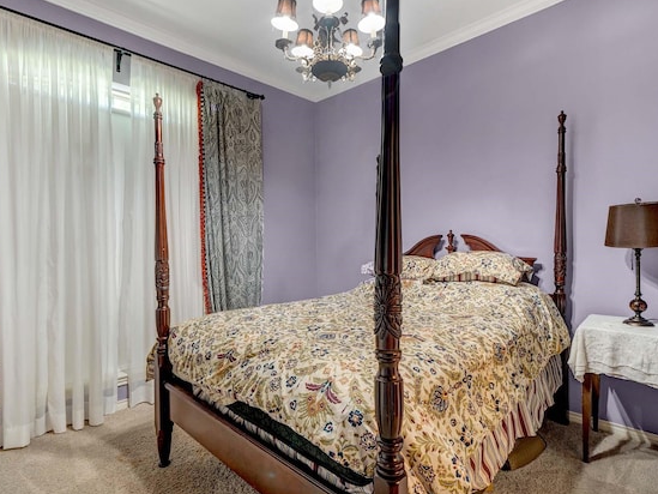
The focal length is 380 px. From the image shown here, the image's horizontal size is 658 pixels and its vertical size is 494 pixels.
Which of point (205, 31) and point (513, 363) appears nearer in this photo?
point (513, 363)

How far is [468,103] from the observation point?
10.3ft

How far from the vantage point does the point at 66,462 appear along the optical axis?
2.12 metres

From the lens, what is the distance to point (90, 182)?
2661 millimetres

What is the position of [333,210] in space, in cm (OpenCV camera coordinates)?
(5, -41, 422)

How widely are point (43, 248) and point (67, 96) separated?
3.38 ft

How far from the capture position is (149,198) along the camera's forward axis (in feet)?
9.69

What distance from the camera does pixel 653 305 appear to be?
2.32 metres

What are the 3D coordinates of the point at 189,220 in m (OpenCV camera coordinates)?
(-1.16, -0.23, 3.20)

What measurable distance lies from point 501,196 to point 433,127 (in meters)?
0.88

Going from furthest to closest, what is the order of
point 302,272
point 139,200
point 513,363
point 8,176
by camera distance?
point 302,272 → point 139,200 → point 8,176 → point 513,363

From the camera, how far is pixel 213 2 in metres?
2.69

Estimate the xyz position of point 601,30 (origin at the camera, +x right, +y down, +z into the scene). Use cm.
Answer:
(178, -141, 250)

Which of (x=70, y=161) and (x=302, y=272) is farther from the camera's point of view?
(x=302, y=272)

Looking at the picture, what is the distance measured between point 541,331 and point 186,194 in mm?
2754

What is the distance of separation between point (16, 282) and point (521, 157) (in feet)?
11.5

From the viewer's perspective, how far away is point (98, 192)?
106 inches

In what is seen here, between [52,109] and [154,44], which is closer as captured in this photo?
[52,109]

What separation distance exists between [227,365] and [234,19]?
2594 mm

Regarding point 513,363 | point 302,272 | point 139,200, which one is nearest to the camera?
point 513,363

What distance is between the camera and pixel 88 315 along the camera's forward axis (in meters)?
2.65

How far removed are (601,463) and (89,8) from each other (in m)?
4.26

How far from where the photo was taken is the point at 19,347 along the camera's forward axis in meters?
2.34
